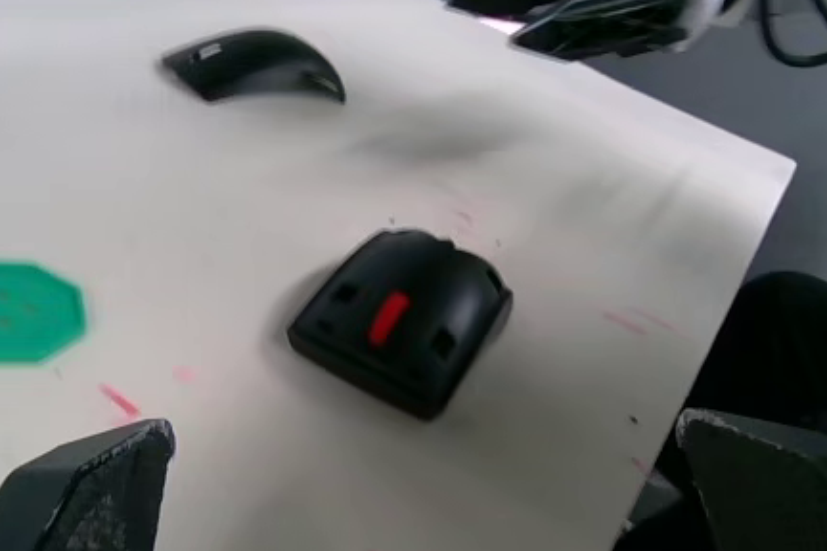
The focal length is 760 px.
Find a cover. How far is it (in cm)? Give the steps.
Position in the image: (255, 66)
Opposite edges: (161, 66), (332, 66)
Apparent size = 332 - 161 = 171 px
True size ~ 10.0 cm
Distance from the camera = focal length * true size / apparent size = 760 * 10.0 / 171 = 44.4 cm
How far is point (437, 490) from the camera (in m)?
0.220
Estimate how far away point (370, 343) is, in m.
0.242
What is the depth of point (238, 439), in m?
0.212
